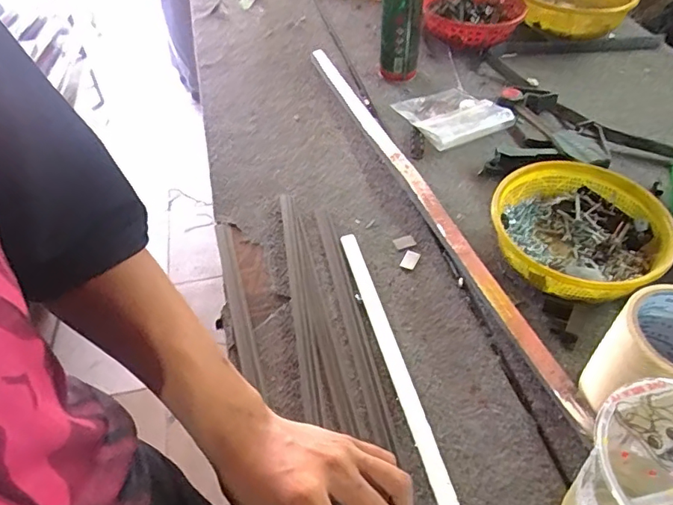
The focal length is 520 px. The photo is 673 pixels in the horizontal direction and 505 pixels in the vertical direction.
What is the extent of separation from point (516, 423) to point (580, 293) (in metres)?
0.147

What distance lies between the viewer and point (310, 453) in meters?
0.372

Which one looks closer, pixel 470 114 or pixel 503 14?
pixel 470 114

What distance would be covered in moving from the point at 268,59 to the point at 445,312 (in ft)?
2.213

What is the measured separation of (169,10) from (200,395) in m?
2.464

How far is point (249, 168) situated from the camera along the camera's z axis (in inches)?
29.06

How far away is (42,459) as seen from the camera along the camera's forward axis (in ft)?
0.832

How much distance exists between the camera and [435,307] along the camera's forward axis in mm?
542

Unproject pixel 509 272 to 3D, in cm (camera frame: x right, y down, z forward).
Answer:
(19.2, 2.2, 55.9)

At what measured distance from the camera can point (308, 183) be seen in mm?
699

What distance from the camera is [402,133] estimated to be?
29.66 inches

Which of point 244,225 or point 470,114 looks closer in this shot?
point 244,225

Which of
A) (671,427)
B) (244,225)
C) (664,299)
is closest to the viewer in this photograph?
(671,427)

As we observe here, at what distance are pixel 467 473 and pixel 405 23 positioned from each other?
0.670 m

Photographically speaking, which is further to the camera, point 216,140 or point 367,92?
point 367,92

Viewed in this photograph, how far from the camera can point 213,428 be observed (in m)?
0.398

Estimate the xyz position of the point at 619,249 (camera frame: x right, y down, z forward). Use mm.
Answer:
(311, -3, 548)

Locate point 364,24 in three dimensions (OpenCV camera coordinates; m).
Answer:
(0.057, -0.465, 1.051)

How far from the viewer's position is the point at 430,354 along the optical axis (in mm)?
504

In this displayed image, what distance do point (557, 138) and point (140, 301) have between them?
21.74 inches

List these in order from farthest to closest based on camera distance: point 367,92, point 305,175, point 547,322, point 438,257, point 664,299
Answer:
1. point 367,92
2. point 305,175
3. point 438,257
4. point 547,322
5. point 664,299

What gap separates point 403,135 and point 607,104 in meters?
0.328

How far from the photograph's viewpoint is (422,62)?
0.906 meters
